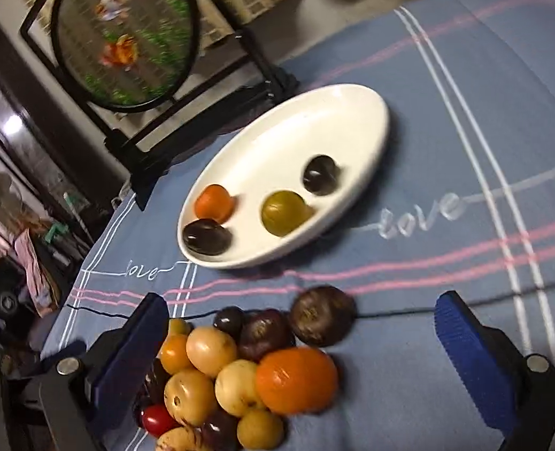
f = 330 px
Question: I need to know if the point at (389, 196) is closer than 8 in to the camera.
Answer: no

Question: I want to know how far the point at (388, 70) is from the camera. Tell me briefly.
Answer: 13.7 in or so.

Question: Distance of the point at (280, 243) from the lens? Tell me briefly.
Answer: 9.2 in or so.

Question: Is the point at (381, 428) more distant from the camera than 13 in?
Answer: no

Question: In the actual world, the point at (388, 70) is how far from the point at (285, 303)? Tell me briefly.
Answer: About 11.6 in.

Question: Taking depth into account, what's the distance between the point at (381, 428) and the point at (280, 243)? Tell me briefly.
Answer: They're about 5.6 in apart.

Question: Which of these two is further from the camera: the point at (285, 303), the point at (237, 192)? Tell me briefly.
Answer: It's the point at (237, 192).

